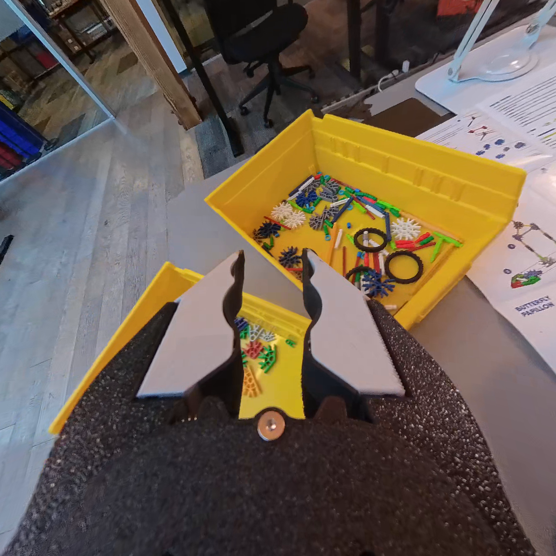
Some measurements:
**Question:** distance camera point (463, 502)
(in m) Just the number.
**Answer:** 0.042

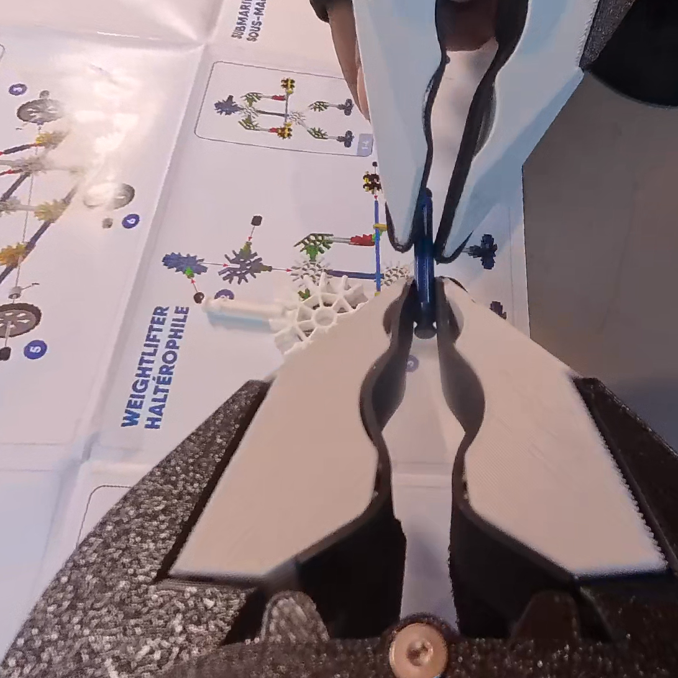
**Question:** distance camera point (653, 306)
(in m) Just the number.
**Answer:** 0.179

